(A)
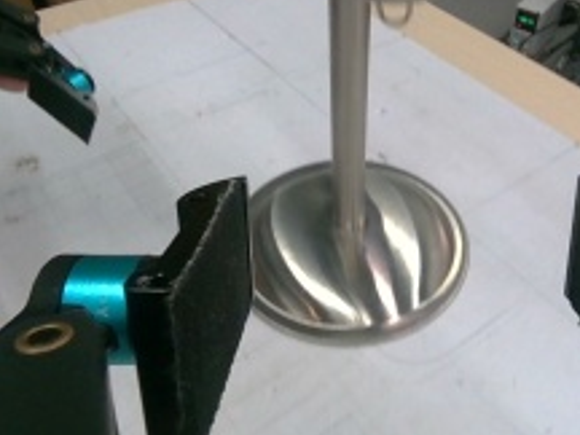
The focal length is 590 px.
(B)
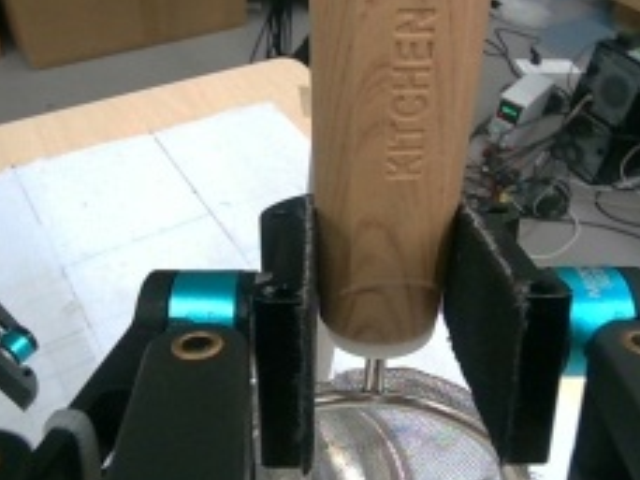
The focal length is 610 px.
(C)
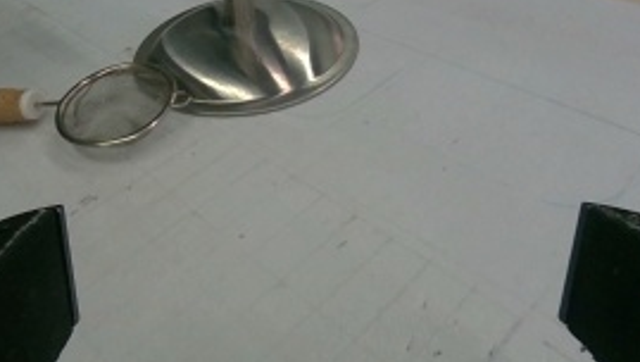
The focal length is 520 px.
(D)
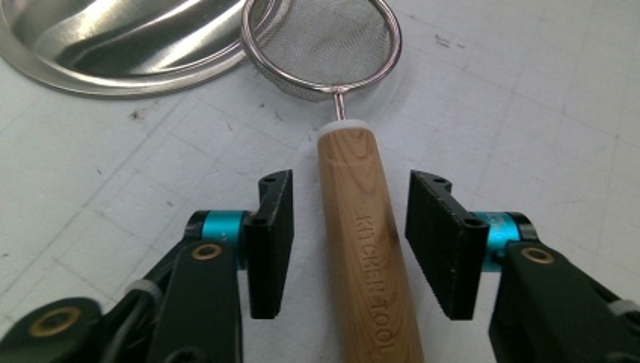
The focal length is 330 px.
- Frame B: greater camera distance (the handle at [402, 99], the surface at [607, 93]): the surface at [607, 93]
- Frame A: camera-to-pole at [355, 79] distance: 269 millimeters
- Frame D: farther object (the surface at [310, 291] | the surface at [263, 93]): the surface at [263, 93]
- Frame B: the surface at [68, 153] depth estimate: 584 millimeters
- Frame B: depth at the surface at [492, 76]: 2144 millimeters
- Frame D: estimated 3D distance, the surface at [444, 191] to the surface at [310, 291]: 57 millimeters
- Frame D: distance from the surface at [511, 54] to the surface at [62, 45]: 210 millimeters
